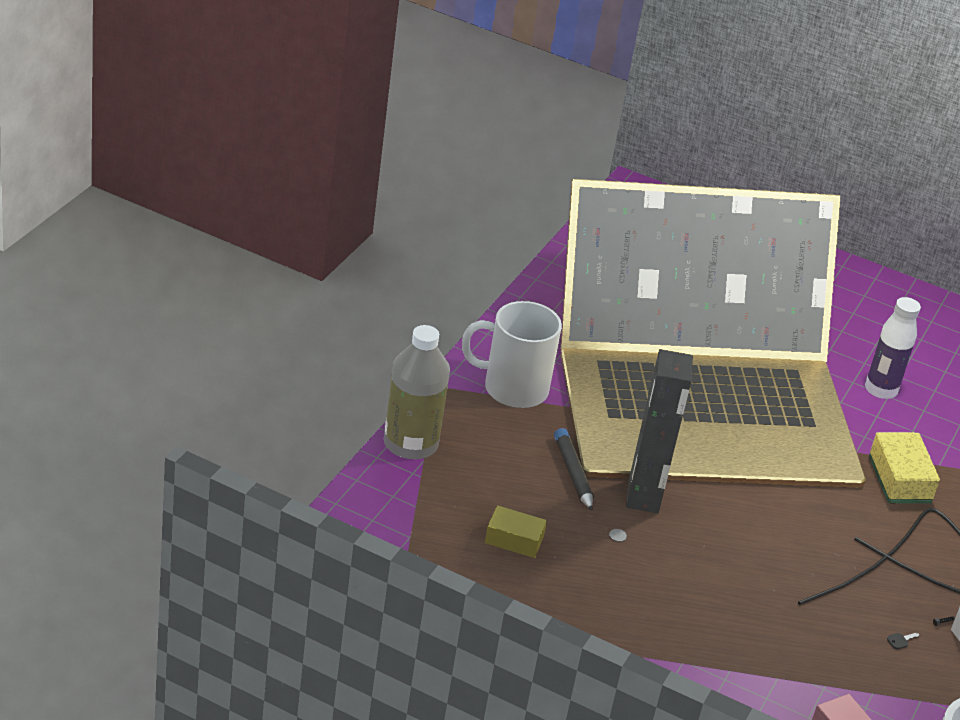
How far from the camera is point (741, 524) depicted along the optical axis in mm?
2367

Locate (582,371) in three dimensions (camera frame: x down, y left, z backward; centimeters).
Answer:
(1.4, -12.9, -253.6)

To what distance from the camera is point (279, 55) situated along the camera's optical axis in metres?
3.450

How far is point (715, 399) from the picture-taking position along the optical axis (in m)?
2.524

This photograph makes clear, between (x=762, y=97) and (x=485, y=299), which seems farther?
(x=485, y=299)

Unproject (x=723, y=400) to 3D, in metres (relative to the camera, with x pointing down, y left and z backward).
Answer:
(0.051, -0.304, -2.525)

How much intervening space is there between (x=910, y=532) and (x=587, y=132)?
1959mm

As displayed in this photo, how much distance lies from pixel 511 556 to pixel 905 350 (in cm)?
61.4

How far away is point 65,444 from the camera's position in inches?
128.18

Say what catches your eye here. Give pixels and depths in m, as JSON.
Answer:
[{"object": "key", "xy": [900, 640], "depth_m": 2.246}, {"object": "laptop", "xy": [716, 308], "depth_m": 2.589}]

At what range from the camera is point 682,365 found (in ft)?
7.412

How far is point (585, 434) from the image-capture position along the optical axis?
2.441 meters

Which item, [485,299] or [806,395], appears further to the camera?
[485,299]

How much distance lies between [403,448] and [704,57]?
77.5 cm

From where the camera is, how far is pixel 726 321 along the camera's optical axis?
8.508 ft

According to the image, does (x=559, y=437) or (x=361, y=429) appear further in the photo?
(x=361, y=429)

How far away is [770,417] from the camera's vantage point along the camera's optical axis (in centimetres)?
251.2

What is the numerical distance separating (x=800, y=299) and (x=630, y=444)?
13.27 inches
